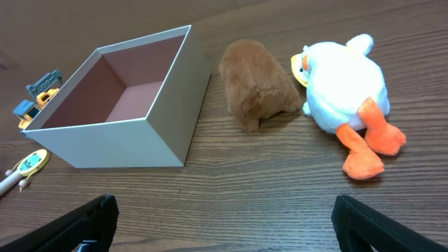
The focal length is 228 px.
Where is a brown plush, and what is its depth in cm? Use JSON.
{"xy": [257, 83], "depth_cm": 24.3}
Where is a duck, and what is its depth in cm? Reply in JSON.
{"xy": [346, 87], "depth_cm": 21.0}
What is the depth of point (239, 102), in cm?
25.2
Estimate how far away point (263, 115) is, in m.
0.27
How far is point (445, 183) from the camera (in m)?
0.19
